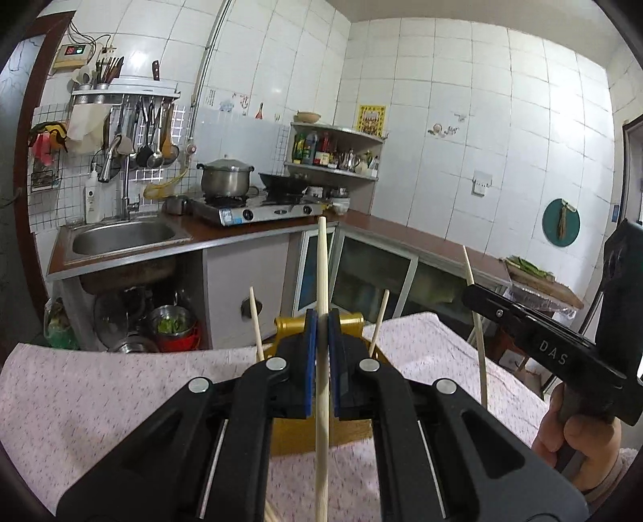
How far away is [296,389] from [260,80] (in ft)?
5.884

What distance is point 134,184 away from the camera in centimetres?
93.4

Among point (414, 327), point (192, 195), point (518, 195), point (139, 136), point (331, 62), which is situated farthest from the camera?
point (331, 62)

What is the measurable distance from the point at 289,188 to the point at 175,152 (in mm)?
683

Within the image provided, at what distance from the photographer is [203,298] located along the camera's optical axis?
37.26 inches

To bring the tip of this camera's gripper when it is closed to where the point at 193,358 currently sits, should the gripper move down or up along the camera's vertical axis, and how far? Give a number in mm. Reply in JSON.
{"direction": "down", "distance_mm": 141}

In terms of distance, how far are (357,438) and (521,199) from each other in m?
1.822

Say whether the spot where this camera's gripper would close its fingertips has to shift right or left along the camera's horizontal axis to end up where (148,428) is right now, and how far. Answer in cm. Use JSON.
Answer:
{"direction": "left", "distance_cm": 4.7}

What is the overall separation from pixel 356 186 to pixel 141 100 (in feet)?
5.716

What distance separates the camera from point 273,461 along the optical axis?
0.224m

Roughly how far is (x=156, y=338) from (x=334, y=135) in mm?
1807

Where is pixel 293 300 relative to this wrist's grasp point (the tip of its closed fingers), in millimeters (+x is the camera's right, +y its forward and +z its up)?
(-169, 1347, -232)

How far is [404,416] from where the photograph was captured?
53 millimetres

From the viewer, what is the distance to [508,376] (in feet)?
1.272

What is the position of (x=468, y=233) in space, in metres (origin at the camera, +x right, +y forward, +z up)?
(1.079, 1.591, 0.164)

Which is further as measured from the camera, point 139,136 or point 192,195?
point 192,195

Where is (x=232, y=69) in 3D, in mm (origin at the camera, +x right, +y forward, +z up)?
(-545, 1136, 1144)

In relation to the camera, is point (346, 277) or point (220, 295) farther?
point (346, 277)

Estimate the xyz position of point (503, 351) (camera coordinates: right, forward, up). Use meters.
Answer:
(1.170, 1.187, -0.612)

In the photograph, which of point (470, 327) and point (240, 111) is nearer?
point (470, 327)

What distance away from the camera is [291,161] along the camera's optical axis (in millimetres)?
1819

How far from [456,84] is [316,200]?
146.0 cm

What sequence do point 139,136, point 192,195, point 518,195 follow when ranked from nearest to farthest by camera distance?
point 139,136
point 192,195
point 518,195

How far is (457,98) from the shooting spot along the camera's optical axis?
54.68 inches

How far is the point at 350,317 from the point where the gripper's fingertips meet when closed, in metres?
0.168

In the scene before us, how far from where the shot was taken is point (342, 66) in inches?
73.41

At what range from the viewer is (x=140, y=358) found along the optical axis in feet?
1.035
